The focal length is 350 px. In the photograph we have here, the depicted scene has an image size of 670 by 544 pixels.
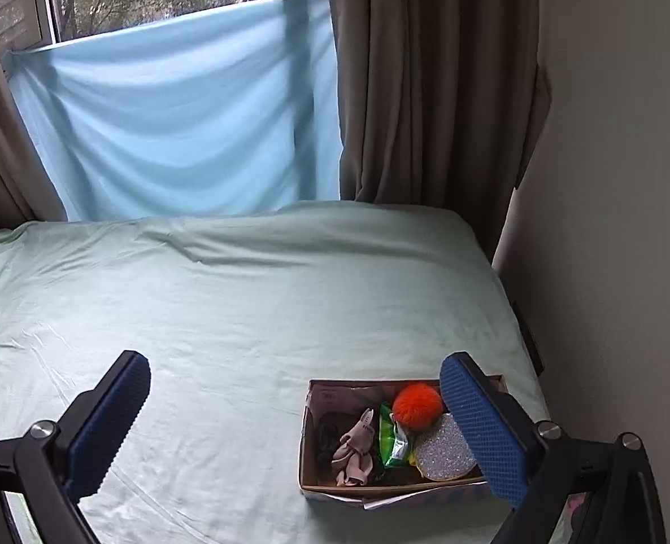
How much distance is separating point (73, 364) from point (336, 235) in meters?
0.63

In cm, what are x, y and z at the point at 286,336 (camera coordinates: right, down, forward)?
(-8.6, 11.6, 61.1)

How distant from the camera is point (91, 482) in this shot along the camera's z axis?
0.200ft

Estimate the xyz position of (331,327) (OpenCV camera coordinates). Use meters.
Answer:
(-0.005, 0.100, 0.628)

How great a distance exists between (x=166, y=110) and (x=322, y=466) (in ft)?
3.24

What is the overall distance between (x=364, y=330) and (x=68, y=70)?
1145mm

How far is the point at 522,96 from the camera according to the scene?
0.72m

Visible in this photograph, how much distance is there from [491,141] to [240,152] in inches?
28.76

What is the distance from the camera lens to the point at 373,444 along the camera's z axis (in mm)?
421

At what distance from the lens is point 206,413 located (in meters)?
0.49

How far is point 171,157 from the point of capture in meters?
0.96

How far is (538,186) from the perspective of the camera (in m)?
0.78

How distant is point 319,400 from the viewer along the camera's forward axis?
46.0 centimetres

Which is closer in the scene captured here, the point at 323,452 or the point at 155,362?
the point at 323,452

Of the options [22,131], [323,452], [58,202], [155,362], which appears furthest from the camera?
[58,202]

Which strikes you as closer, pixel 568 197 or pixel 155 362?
pixel 155 362

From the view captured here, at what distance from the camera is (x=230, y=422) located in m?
0.48

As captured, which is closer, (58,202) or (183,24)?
(183,24)

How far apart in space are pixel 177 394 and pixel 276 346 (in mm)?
192

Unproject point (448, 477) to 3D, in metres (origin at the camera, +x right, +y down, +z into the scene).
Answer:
(0.152, 0.262, 0.373)

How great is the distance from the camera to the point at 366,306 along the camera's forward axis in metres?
0.66

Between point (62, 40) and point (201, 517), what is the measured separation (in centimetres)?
134.3

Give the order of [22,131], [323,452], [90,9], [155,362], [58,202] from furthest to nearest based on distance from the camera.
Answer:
[58,202]
[22,131]
[90,9]
[155,362]
[323,452]
